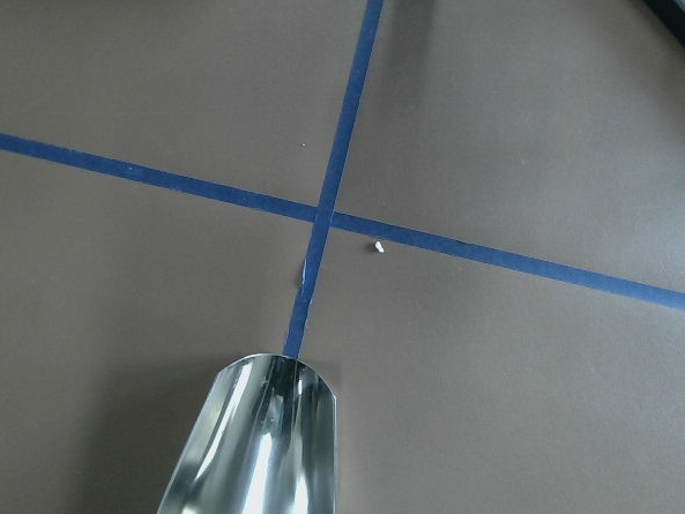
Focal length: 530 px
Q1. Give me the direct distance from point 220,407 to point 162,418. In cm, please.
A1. The distance is about 4.5 cm.

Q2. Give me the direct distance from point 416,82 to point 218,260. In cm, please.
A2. The distance is about 16.7 cm.

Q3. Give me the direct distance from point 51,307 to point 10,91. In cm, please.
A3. The distance is about 13.7 cm.

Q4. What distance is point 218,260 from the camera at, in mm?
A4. 328 mm from the camera.

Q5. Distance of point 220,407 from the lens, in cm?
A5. I'd estimate 30.5 cm.

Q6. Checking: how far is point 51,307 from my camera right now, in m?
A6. About 0.323 m.

